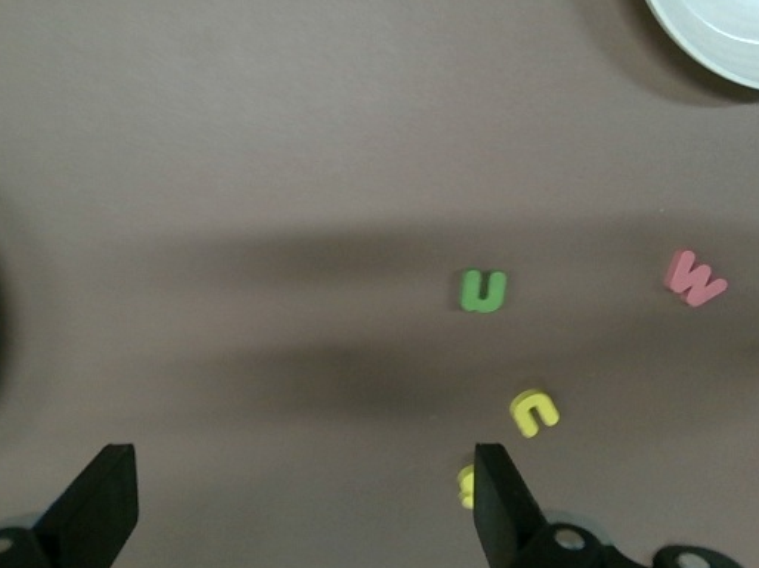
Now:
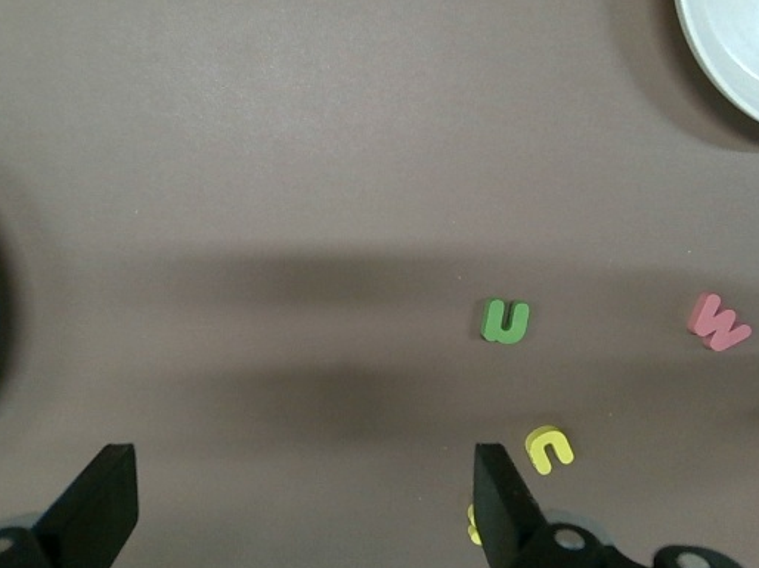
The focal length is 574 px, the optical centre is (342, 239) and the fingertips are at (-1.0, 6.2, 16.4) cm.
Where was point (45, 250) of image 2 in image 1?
[28, 251]
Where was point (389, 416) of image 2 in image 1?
[375, 390]
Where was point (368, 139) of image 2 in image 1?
[334, 120]
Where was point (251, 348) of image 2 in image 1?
[237, 333]
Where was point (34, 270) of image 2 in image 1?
[20, 272]
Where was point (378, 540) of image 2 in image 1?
[374, 510]
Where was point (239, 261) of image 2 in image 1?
[216, 248]
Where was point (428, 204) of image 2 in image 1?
[398, 180]
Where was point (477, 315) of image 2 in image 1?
[455, 287]
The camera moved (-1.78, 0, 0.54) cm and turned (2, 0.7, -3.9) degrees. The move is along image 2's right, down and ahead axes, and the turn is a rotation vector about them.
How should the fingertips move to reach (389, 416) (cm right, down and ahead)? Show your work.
In image 1: (375, 390)
Lens distortion: small
Corrected for the turn = (375, 390) rotated by (-2, -0.7, 3.9) degrees = (357, 413)
Parallax in x = 357 - 389 = -32 px
Pixels from centre = 357 - 342 = 15 px
Depth = (focal length * move right - pixels from centre * move ahead) / parallax = (574 * (-1.78) - 15 * 0.54) / (-32) = (-1021.72 - 8.1) / (-32) = -1029.82 / (-32) = 32.2 cm
Right of the camera = (x - centre x) * depth / focal length = (389 - 342) * 32.2 / 574 = 2.6 cm
Down from the camera = (y - centre y) * depth / focal length = (416 - 239) * 32.2 / 574 = 9.9 cm
Offset = (right, down, depth) - fingertips = (2.6, 9.9, 32.2) - (-1.0, 6.2, 16.4) = (3.6, 3.7, 15.8) cm
Is that point where the fingertips would close? no
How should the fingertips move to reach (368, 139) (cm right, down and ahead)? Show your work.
In image 1: (334, 120)
Lens distortion: small
Corrected for the turn = (334, 120) rotated by (-2, -0.7, 3.9) degrees = (334, 140)
Parallax in x = 334 - 368 = -34 px
Pixels from centre = 334 - 342 = -8 px
Depth = (focal length * move right - pixels from centre * move ahead) / parallax = (574 * (-1.78) - (-8) * 0.54) / (-34) = (-1021.72 - (-4.32)) / (-34) = -1017.4 / (-34) = 29.9 cm
Right of the camera = (x - centre x) * depth / focal length = (368 - 342) * 29.9 / 574 = 1.4 cm
Down from the camera = (y - centre y) * depth / focal length = (139 - 239) * 29.9 / 574 = -5.2 cm
Offset = (right, down, depth) - fingertips = (1.4, -5.2, 29.9) - (-1.0, 6.2, 16.4) = (2.4, -11.4, 13.5) cm
Is that point where the fingertips would close? no
